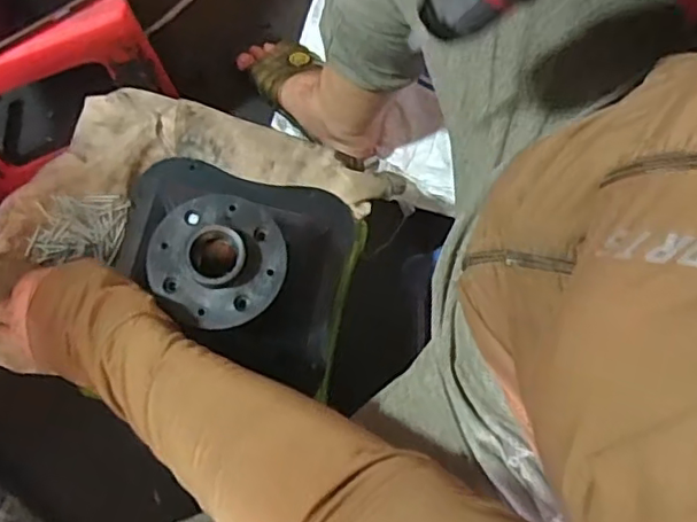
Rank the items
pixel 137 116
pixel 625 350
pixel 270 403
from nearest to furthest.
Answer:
pixel 625 350 → pixel 270 403 → pixel 137 116

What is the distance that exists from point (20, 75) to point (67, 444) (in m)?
0.445

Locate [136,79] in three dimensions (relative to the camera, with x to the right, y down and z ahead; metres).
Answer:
(-0.228, -0.195, 0.709)

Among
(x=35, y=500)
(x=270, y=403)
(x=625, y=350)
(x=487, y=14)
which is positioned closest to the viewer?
(x=625, y=350)

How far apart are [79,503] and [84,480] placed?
0.028 metres

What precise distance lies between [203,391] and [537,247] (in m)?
0.189

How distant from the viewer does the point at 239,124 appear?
57.5cm

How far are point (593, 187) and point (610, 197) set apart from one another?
66 millimetres

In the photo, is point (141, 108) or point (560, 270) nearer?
point (560, 270)

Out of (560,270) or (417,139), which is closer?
(560,270)

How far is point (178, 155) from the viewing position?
563 millimetres

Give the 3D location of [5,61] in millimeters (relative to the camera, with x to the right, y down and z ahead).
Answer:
(-314, -183, 597)

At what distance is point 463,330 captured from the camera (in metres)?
0.413

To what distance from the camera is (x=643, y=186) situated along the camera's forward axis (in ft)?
0.786

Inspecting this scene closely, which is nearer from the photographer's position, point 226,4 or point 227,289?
point 227,289

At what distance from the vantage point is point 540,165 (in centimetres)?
37.0

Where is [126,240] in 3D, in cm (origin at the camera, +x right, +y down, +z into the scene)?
(-18.0, -1.7, 54.0)

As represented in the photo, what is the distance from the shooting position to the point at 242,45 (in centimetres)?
88.0

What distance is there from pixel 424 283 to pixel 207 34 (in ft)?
1.416

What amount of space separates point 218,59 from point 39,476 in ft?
1.823

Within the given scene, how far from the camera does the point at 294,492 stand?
0.321 metres

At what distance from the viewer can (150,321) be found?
41.9 centimetres

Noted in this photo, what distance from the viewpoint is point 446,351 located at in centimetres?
40.8
